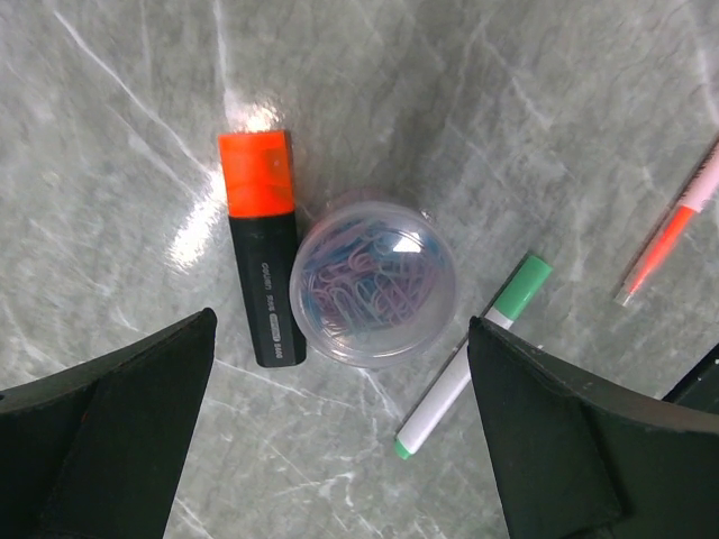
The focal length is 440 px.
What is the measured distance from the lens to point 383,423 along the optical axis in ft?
0.767

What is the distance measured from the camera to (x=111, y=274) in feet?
0.653

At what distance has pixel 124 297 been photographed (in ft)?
0.665

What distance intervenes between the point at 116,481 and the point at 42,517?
0.73 inches

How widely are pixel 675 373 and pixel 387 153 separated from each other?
19.6cm

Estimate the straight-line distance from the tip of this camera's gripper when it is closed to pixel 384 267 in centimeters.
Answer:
2.7

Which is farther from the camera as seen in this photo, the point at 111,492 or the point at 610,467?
the point at 111,492

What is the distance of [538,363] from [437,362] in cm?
12.7

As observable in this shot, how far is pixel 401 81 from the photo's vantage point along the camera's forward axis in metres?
0.180

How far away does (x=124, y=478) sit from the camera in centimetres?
9.3

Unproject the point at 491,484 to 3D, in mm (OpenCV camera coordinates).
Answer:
(77, 123, 252)

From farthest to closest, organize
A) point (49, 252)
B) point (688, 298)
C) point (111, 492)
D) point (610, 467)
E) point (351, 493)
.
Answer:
point (351, 493), point (688, 298), point (49, 252), point (111, 492), point (610, 467)

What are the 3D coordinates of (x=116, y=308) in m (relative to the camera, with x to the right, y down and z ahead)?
(-0.113, 0.017, 0.204)

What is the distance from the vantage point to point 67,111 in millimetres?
176

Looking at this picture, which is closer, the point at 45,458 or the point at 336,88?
the point at 45,458

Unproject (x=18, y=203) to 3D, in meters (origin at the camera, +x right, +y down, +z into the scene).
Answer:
(-0.146, -0.029, 0.187)

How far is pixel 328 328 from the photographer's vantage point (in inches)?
6.26

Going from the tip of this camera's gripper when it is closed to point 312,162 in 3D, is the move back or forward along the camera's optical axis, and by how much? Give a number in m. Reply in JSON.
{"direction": "forward", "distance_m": 0.039}

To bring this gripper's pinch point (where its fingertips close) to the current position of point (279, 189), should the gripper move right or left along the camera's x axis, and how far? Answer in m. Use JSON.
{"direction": "left", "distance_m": 0.026}

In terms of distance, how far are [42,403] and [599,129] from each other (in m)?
0.214

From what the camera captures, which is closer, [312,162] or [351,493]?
[312,162]

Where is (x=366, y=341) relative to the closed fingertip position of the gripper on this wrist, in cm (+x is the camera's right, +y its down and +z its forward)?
(0.9, 0.8, 1.4)

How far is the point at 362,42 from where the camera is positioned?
174mm

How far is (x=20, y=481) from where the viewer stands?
0.212 feet

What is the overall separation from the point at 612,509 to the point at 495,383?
0.174ft

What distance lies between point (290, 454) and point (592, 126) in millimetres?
218

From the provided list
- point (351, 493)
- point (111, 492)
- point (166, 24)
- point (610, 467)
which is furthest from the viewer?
point (351, 493)
